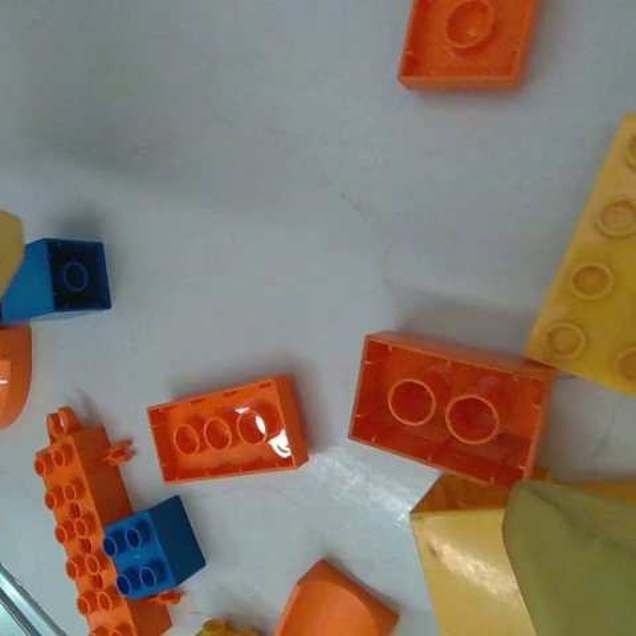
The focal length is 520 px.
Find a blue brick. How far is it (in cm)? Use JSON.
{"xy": [154, 550], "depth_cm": 20.7}
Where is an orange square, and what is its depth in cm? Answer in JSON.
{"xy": [469, 45], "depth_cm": 13.8}
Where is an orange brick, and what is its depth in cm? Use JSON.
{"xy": [457, 410], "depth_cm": 13.8}
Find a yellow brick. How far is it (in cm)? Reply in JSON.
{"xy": [602, 325], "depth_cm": 12.7}
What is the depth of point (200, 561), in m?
0.215
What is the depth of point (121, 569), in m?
0.218
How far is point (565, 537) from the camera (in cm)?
7.8
